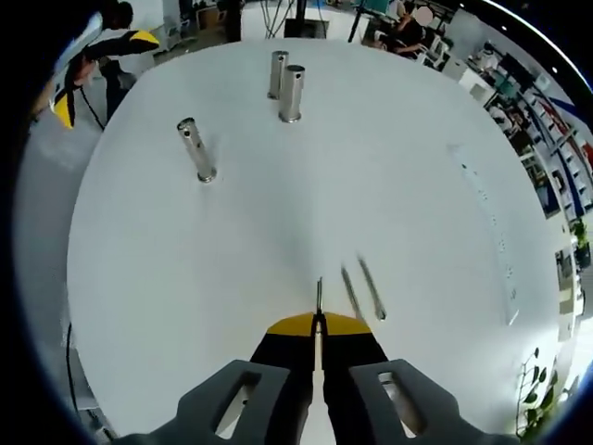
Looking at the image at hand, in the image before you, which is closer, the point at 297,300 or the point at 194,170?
the point at 297,300

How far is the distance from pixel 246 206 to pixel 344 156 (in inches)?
4.33

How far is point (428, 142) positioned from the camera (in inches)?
9.22

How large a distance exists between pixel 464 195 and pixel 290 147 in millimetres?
240

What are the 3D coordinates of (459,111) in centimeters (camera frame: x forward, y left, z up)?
(33.6, -39.8, 30.4)

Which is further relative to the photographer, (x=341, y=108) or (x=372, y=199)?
(x=341, y=108)

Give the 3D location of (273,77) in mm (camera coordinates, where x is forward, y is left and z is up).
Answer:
(185, 41, 180)

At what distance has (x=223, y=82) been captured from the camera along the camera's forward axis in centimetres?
22.4

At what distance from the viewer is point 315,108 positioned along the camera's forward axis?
0.714 ft

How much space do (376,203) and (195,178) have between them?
17.3cm

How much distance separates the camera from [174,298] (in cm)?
12.1

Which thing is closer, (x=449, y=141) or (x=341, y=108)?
(x=341, y=108)

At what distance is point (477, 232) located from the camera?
191 millimetres

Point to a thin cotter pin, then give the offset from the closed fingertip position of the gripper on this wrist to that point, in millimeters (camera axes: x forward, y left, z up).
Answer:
(320, 293), offset (15, -5, 12)

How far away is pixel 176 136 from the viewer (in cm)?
17.5

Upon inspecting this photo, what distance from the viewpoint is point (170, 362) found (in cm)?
9.9

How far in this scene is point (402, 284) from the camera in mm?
153

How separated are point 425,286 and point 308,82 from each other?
1.013 ft
